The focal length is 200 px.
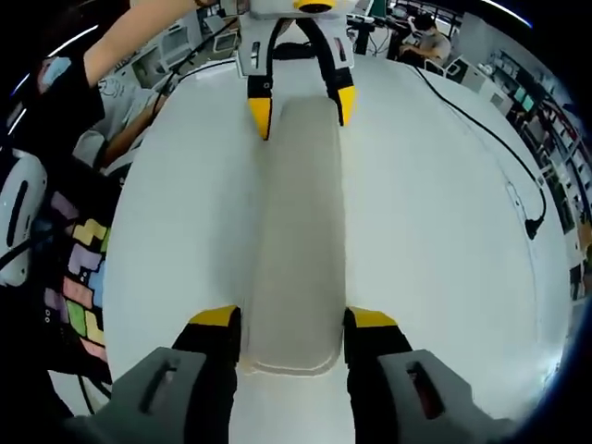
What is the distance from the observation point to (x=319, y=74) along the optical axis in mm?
271

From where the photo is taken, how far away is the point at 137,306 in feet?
0.385

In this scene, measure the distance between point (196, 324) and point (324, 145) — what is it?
14.5cm

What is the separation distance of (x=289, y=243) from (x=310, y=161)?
0.203ft

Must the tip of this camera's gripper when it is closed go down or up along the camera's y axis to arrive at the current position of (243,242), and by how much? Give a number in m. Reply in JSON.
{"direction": "up", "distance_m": 0.039}

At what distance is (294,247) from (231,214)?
0.229ft

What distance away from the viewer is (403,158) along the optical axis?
0.590 ft

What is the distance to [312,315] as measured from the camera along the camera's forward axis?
91 mm

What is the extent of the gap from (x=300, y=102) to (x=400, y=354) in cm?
20.8

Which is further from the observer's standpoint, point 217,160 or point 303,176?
point 217,160

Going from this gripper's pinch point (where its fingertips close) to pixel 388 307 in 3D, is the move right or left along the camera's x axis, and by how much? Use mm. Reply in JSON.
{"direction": "right", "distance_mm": 58}

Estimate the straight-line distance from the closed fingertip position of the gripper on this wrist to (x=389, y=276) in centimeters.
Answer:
6.3

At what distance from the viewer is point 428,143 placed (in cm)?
19.4

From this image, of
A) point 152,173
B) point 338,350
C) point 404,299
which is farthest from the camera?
point 152,173

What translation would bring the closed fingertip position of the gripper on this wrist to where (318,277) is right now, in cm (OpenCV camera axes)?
(0.3, -2.5, -2.5)

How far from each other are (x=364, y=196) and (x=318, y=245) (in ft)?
0.249

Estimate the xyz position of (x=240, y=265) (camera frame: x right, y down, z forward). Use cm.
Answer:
(-3.8, 3.2, 13.6)

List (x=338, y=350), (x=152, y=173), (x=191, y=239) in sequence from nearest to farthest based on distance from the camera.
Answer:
1. (x=338, y=350)
2. (x=191, y=239)
3. (x=152, y=173)

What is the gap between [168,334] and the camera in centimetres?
11.0

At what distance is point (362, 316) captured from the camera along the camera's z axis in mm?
89

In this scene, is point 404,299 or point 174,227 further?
point 174,227

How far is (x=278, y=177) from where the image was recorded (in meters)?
0.134

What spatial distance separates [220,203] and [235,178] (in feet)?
0.092

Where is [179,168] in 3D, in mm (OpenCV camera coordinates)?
(-121, -57, 179)

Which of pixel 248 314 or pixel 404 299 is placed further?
pixel 404 299

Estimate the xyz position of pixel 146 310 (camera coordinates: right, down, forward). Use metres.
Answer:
(-0.123, 0.074, 0.117)

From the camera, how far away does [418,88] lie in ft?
0.913
